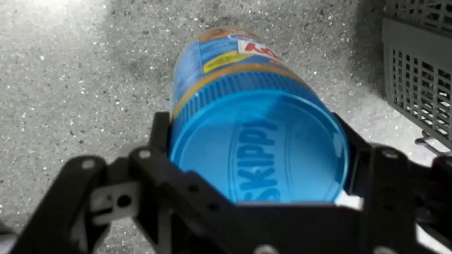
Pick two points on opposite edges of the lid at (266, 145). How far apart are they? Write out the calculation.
Real size ≈ 6.9 cm
Endpoints: (172, 145), (347, 145)
Size in the image = 347 − 172 = 175 px
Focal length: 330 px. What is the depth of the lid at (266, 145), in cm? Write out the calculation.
Distance from the camera = focal length × real size ÷ size in the image = 330 × 6.9 ÷ 175 = 13.0 cm
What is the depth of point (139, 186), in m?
0.116
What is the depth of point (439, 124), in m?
0.224
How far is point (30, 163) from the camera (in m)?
0.306
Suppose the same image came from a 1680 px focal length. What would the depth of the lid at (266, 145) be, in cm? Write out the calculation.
Distance from the camera = focal length × real size ÷ size in the image = 1680 × 6.9 ÷ 175 = 66.2 cm
